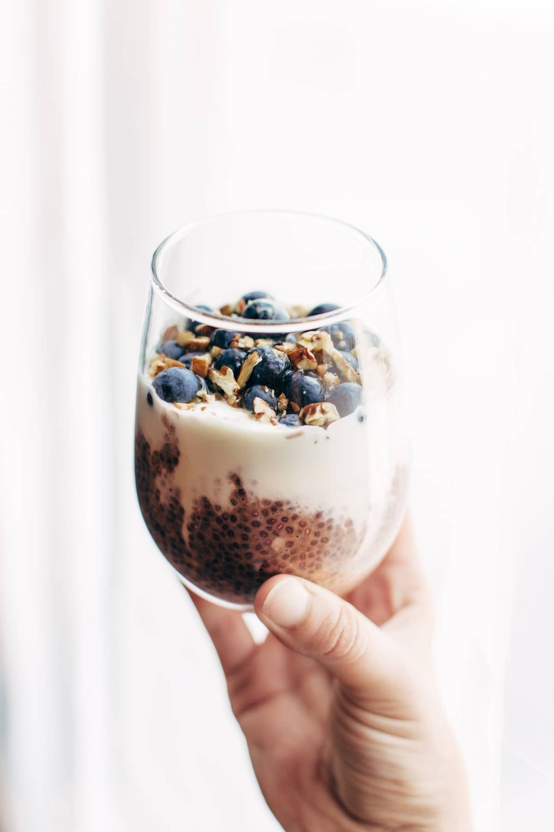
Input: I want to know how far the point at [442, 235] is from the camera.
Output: 461 millimetres
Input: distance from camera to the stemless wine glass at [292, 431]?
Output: 346 millimetres
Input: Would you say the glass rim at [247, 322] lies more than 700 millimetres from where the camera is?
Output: no
